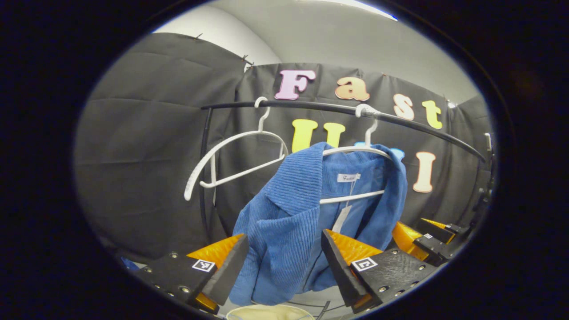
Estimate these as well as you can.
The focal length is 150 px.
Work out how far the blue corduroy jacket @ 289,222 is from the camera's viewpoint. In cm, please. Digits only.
15.8
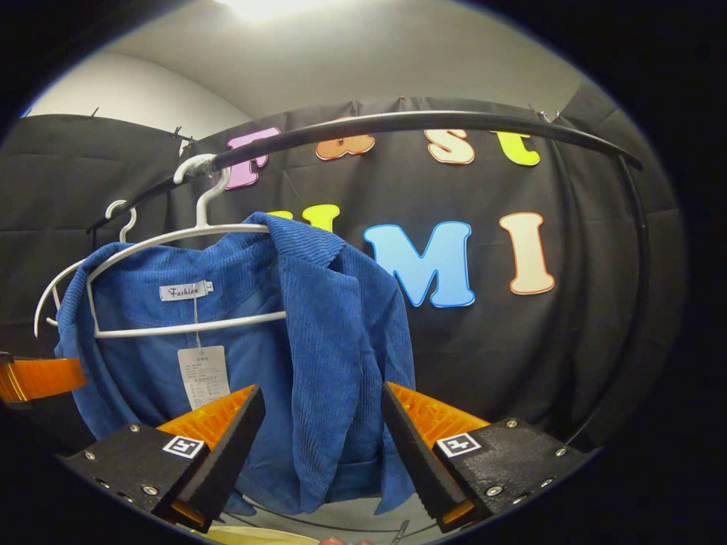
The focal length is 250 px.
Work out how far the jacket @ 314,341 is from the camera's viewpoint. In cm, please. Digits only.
17.8
